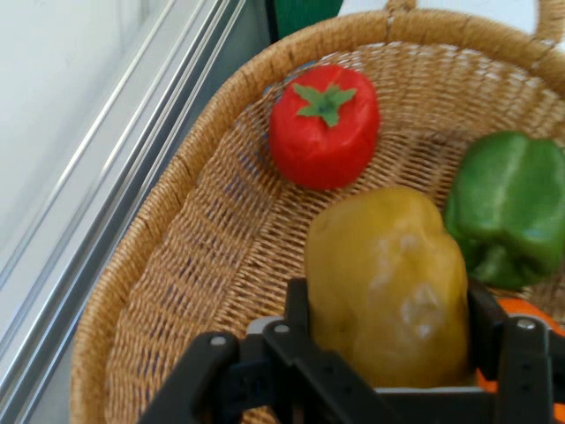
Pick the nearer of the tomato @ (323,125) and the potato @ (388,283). The potato.
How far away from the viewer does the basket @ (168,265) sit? 32 centimeters.
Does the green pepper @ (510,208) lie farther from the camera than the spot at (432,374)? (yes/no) Yes.
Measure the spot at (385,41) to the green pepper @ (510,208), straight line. 15 centimeters.
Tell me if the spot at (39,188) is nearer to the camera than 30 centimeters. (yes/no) No.
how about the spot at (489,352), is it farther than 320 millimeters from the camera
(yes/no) No.
